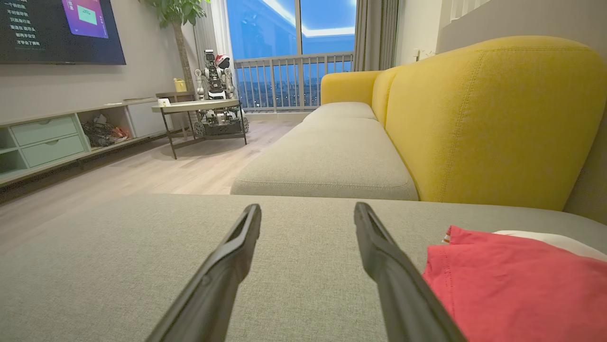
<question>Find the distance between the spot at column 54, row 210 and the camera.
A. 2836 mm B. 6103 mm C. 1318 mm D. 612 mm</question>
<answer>C. 1318 mm</answer>
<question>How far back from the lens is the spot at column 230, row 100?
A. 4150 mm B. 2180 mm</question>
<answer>B. 2180 mm</answer>
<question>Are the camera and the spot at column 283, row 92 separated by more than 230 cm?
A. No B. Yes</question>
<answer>B. Yes</answer>
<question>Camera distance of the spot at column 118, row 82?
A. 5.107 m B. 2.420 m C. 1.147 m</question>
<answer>B. 2.420 m</answer>
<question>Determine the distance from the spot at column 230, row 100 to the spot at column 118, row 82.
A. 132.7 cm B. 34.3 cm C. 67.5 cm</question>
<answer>A. 132.7 cm</answer>
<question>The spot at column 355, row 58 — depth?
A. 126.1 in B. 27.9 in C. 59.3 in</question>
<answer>A. 126.1 in</answer>
